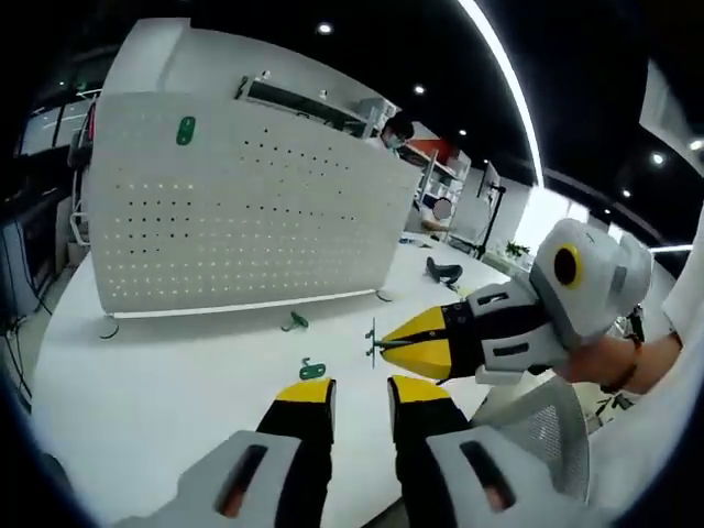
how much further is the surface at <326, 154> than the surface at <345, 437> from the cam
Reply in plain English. The camera's distance to the surface at <326, 154> is greater than its distance to the surface at <345, 437> by 5.8 inches.
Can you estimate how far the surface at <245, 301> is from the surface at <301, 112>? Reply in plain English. A straight line from the surface at <301, 112> to the surface at <245, 301> would be 111.3 inches long.
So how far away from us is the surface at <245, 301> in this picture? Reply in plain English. Looking through the camera, the surface at <245, 301> is about 16.7 inches away.
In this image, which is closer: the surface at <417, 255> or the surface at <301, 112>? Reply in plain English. Between the surface at <417, 255> and the surface at <301, 112>, the one that comes first in depth is the surface at <417, 255>.
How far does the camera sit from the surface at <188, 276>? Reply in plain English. The surface at <188, 276> sits 12.8 inches from the camera.
